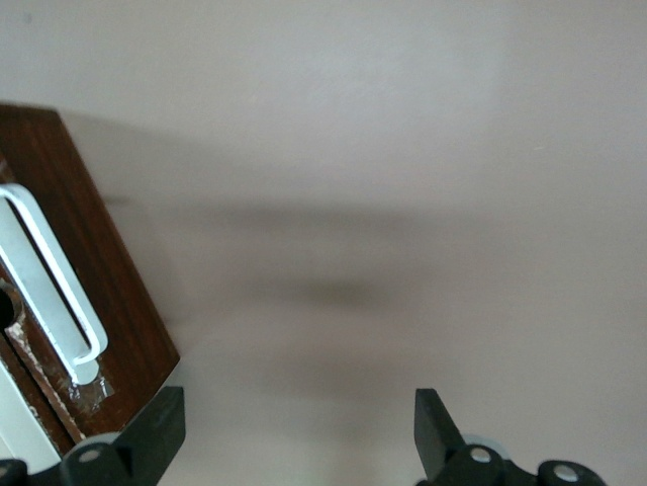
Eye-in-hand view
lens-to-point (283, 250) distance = 50.0 centimetres
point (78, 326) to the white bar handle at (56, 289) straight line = 4.0 centimetres
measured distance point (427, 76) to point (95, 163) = 40.2 centimetres
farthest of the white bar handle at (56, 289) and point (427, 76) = point (427, 76)
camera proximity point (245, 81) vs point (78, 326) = point (78, 326)
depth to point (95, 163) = 47.2 centimetres
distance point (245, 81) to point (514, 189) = 33.7 centimetres
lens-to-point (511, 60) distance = 42.1 centimetres
